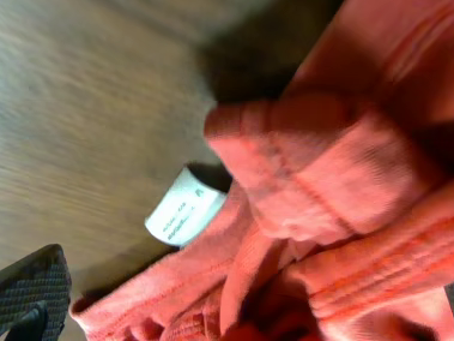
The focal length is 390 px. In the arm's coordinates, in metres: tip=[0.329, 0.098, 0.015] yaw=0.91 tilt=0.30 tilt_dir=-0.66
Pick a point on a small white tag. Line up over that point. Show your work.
Small white tag: pixel (188, 208)
Going straight down, the gripper lands at: (257, 224)
Offset right in the picture ≈ -0.021 m
Offset up in the picture ≈ -0.009 m, after correcting for the viewing angle (in raw pixels, the point is above the landing spot)
Picture right, in the arm's axes = (cos(yaw), sin(yaw)) = (cos(0.91), sin(0.91)) = (0.614, 0.790)
Picture up, in the arm's axes = (-sin(yaw), cos(yaw)) = (-0.790, 0.614)
Move = offset right × picture right + offset up × picture up = -0.021 × (0.614, 0.790) + (-0.009) × (-0.790, 0.614) = (-0.006, -0.022) m
Target = tip + move = (0.329, 0.098) + (-0.006, -0.022) = (0.323, 0.076) m
Distance to move = √((-0.006)² + (-0.022)²) = 0.023 m
Lined up already (within 0.02 m)? 0.023 ≥ 0.02, so no
